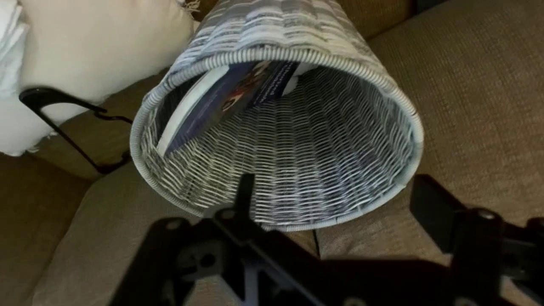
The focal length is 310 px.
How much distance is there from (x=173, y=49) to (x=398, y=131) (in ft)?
1.023

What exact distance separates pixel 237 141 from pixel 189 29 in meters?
0.169

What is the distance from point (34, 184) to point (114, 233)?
0.233m

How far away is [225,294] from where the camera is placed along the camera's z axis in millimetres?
440

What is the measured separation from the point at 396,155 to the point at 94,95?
1.344 feet

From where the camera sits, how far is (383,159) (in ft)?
1.182

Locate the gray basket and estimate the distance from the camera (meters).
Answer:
(306,149), 0.470 meters

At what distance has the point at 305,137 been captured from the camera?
0.483m

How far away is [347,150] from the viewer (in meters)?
0.426

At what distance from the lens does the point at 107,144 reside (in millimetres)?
643

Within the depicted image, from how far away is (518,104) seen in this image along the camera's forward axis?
0.344 m

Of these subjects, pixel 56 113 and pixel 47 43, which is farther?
pixel 56 113

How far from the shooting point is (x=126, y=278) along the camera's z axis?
0.086 metres

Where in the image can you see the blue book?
(223, 102)

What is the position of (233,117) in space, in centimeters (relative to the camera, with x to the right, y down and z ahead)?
(-6.5, -5.7, 49.2)

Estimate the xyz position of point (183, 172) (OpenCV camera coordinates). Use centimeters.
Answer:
(-11.0, 2.2, 37.9)

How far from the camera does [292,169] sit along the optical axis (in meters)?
0.459

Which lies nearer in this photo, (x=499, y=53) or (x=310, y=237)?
(x=499, y=53)

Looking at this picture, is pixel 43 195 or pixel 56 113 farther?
pixel 43 195
